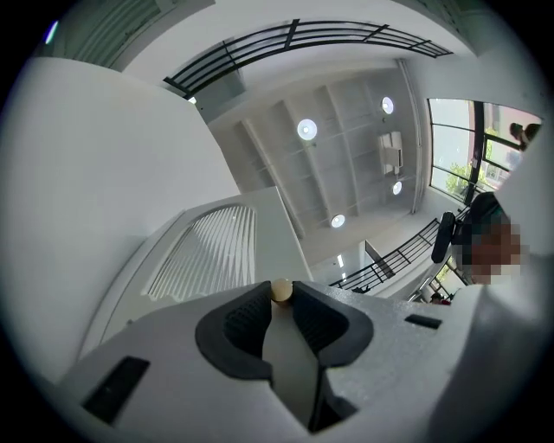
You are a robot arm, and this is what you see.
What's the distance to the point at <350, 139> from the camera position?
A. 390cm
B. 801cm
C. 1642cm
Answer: A.
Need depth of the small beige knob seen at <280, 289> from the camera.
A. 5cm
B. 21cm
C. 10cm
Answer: C.
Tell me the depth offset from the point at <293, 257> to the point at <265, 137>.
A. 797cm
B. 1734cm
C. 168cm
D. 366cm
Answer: D.
